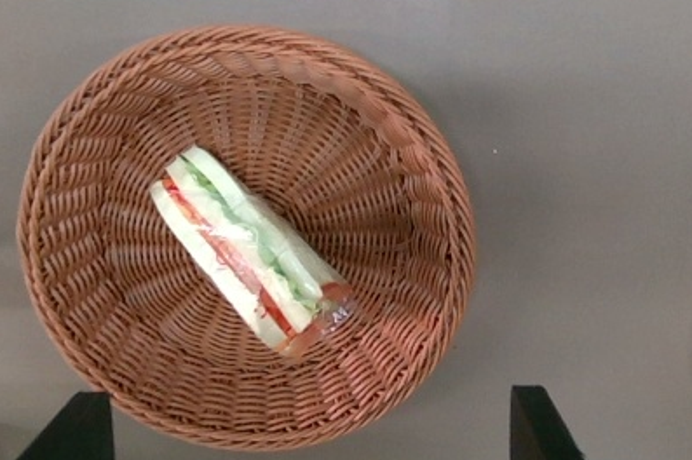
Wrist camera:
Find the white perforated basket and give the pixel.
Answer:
not in the image
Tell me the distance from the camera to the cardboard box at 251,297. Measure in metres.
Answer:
not in frame
